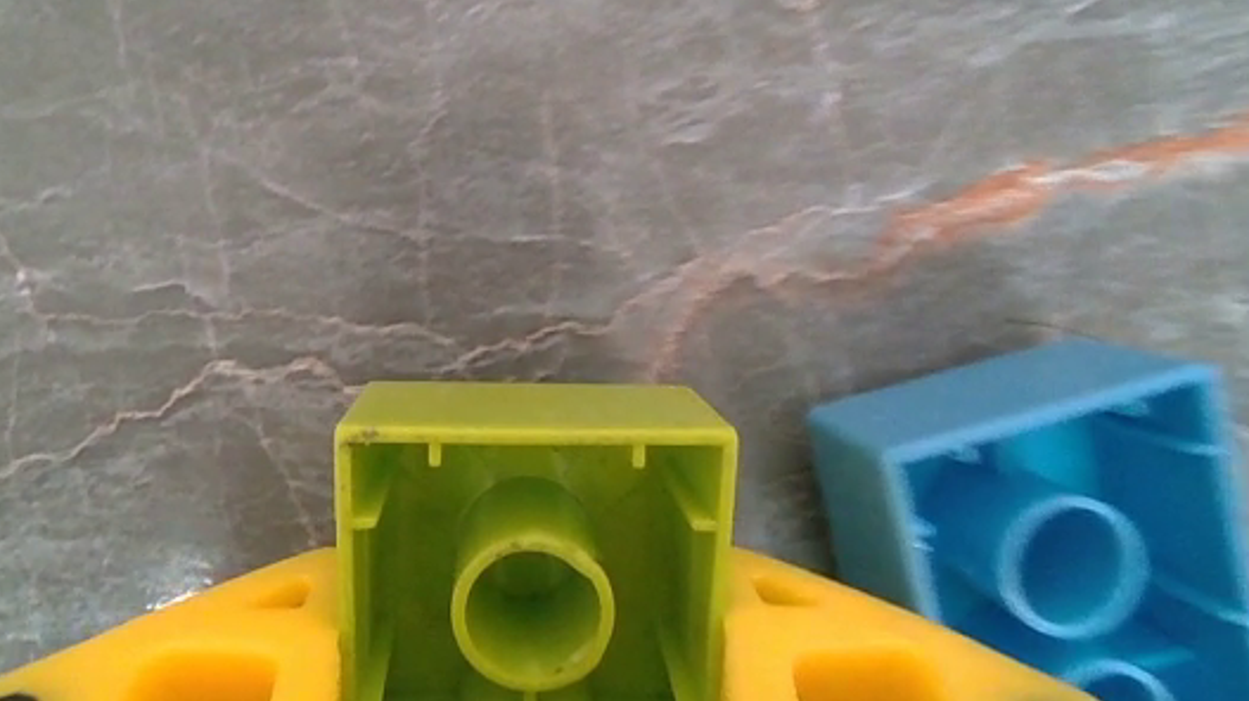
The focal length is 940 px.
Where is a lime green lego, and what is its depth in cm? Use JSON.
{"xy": [534, 529], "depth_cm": 7.4}
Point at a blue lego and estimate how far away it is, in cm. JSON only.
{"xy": [1034, 498], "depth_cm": 8.5}
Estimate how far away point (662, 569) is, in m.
0.08
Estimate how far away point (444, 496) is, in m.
0.08
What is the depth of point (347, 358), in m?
0.10
